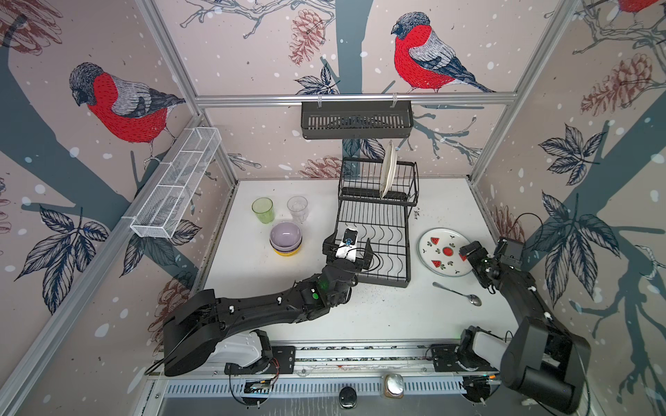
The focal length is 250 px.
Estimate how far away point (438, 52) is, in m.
0.857
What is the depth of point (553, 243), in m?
0.793
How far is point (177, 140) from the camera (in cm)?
86.0
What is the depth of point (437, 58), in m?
0.871
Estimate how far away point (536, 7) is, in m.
0.757
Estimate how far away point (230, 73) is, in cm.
90.2
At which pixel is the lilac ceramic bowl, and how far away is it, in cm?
(286, 236), 95.9 cm
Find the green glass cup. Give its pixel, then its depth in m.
(263, 207), 1.027 m
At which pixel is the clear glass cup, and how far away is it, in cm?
(297, 205), 108.6 cm
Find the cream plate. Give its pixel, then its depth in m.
(388, 173), 0.767 m
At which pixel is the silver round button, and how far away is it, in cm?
(392, 383), 62.2 cm
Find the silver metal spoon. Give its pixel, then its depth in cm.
(475, 299), 86.7 cm
